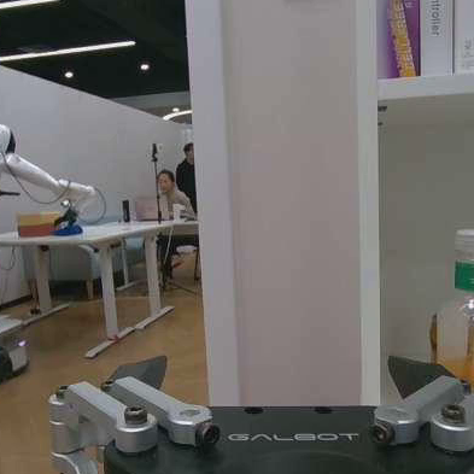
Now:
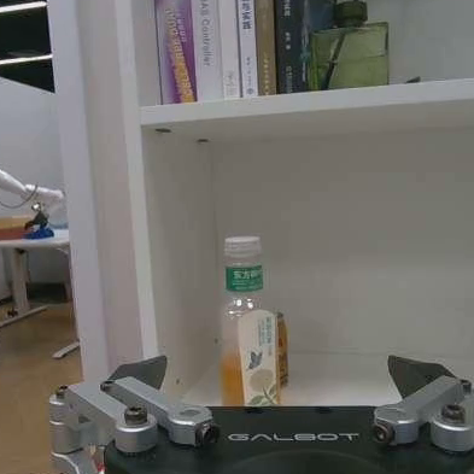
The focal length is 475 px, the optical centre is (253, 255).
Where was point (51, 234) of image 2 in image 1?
[79, 231]
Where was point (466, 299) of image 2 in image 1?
out of view
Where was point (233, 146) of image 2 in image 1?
[401, 131]
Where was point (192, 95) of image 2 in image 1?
[414, 69]
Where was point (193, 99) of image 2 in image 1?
[415, 73]
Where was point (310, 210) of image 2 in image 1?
out of view
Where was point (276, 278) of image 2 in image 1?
[443, 275]
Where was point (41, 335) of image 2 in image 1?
[68, 334]
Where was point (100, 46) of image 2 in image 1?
[244, 22]
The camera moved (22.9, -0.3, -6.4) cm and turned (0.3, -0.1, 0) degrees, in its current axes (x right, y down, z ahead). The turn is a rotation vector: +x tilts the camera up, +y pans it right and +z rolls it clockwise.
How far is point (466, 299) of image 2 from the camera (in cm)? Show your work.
Match in image 1: out of view, so can't triangulate
Depth by eye ≈ 66.4 cm
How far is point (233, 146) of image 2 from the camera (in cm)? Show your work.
Match in image 1: (401, 131)
Lens distortion: small
Corrected for the turn = (401, 131) rotated by (-0.3, 0.1, 0) degrees = (402, 134)
Parallax in x = 402 − 233 = 169 px
Pixels from centre = 402 − 253 = 149 px
Depth = (focal length × move right − pixels from centre × move ahead) / parallax = (475 × 22.9 − 149 × (-6.4)) / 169 = (10877.5 − (-953.6)) / 169 = 11831.1 / 169 = 70.0 cm
